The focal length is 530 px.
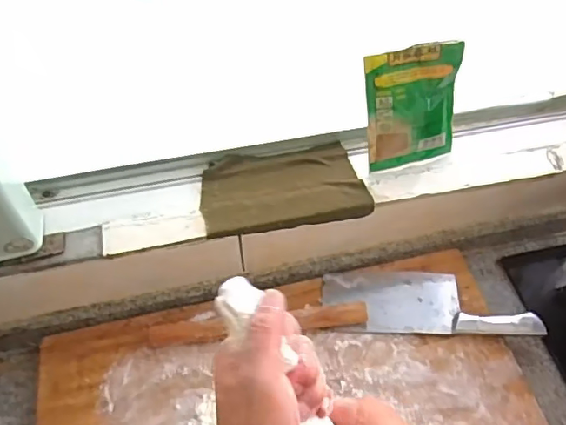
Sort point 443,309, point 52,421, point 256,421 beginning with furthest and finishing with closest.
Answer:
1. point 443,309
2. point 52,421
3. point 256,421

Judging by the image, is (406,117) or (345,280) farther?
(345,280)

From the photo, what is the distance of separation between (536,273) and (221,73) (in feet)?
2.622

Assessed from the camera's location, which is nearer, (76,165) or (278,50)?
(76,165)

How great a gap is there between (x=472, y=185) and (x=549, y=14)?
10.11 inches

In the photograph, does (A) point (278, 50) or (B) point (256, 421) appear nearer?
(B) point (256, 421)

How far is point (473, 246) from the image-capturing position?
0.790m

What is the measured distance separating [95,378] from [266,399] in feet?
1.353

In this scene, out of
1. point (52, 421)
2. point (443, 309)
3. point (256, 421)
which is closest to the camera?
point (256, 421)

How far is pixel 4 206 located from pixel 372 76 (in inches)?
17.11

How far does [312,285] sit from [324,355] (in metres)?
0.105

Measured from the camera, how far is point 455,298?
2.344ft

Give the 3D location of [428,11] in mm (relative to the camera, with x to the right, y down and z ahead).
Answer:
(202, -279, 734)

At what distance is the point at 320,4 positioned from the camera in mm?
754

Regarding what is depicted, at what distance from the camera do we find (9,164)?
1.922 ft

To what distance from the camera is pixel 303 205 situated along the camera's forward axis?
0.668 meters

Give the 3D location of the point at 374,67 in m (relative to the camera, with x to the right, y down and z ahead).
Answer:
(0.108, -0.171, 0.623)

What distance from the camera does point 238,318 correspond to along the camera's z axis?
1.183 ft

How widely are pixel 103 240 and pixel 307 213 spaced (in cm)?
25.1

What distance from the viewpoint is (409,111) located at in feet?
2.163

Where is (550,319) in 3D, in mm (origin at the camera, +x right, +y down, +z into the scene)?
(377, 150, 740)

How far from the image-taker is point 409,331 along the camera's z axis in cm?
69.3

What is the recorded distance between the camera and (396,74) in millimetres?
636
